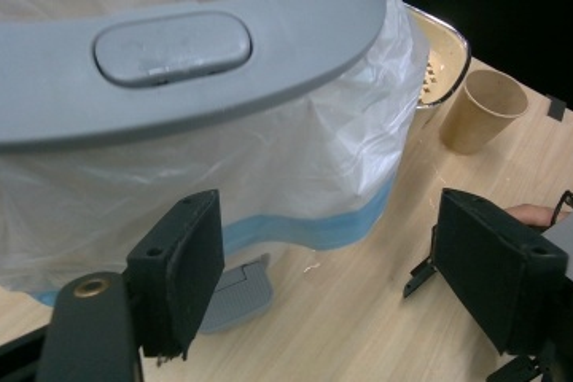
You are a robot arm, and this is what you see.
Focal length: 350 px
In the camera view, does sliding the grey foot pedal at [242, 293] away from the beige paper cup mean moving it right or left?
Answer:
Left.
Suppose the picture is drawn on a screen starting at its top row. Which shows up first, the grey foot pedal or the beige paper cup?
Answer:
The beige paper cup.
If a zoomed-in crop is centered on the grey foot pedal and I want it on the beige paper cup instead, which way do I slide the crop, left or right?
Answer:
Right.
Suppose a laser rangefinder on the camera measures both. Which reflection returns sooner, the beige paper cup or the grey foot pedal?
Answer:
The grey foot pedal.
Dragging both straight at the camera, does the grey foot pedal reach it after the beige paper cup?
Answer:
No.
